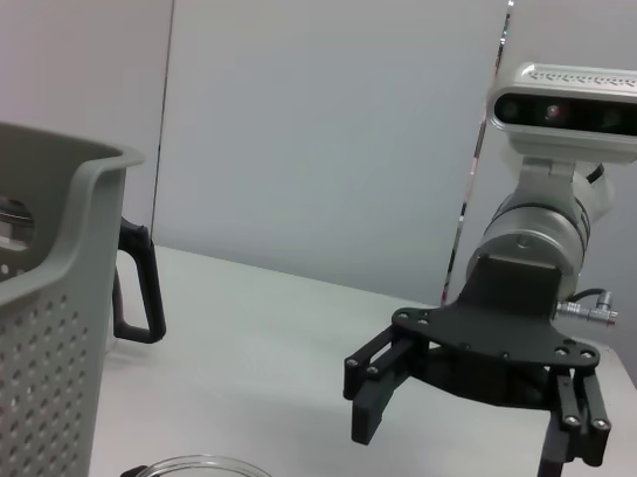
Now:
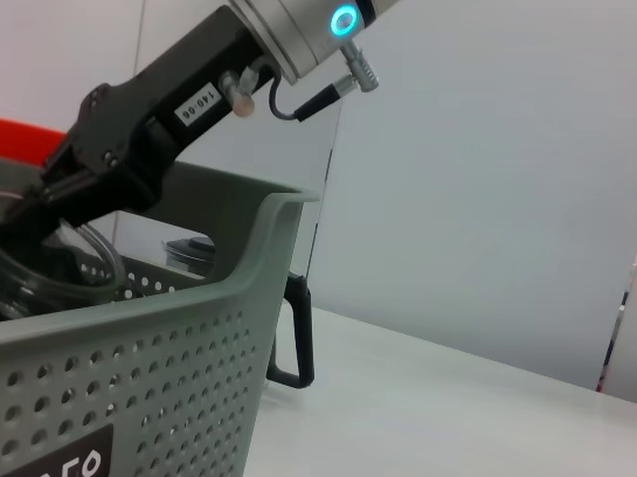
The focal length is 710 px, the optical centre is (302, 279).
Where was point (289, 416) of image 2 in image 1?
[142, 374]
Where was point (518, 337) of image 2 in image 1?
[366, 260]
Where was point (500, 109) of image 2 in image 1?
[335, 31]
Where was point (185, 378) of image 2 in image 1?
[3, 382]
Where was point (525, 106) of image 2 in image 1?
[358, 28]
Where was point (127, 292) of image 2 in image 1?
out of view
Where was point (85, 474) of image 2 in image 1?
out of view
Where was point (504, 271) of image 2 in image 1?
[349, 197]
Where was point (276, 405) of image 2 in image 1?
[127, 362]
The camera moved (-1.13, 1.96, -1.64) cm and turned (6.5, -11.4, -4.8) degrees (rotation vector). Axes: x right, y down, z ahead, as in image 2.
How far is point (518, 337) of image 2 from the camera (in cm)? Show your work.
Same point in image 1: (366, 260)
Lens distortion: small
Without the rotation = (366, 260) rotated by (-6.5, 11.4, 4.8) degrees = (512, 354)
Shift in y = 354 - 337 = 17 px
Pixels from centre = 354 - 279 = 75 px
Depth = (focal length · move down - pixels from centre · move ahead) / shift = (710 · 1.96 - 75 · (-1.64)) / 17 = (1391.6 - (-123)) / 17 = 1514.6 / 17 = 89.1 cm
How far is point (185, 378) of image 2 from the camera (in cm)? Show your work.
Same point in image 1: (3, 382)
Lens distortion: small
Without the rotation = (3, 382) rotated by (-6.5, 11.4, 4.8) degrees = (144, 438)
Shift in y = 438 - 378 = 60 px
Pixels from centre = 438 - 279 = 159 px
Depth = (focal length · move down - pixels from centre · move ahead) / shift = (710 · 1.96 - 159 · (-1.64)) / 60 = (1391.6 - (-260.76)) / 60 = 1652.36 / 60 = 27.5 cm
